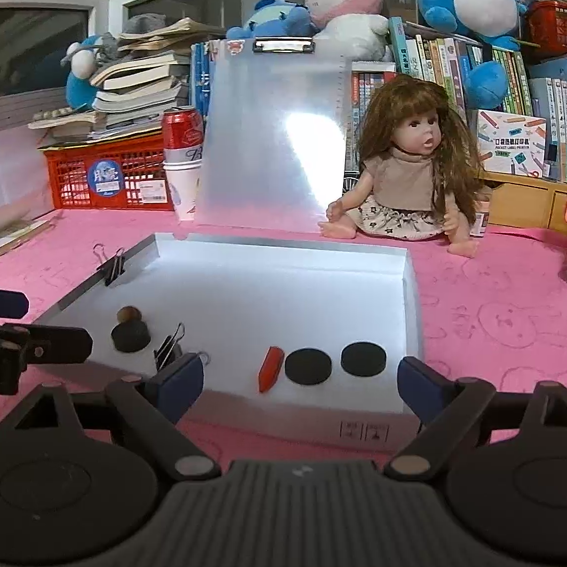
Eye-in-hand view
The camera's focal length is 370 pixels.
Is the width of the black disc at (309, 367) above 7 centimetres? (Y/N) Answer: N
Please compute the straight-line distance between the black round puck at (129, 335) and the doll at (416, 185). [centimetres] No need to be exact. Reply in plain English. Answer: Roughly 39 centimetres.
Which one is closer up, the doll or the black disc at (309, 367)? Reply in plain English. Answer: That's the black disc.
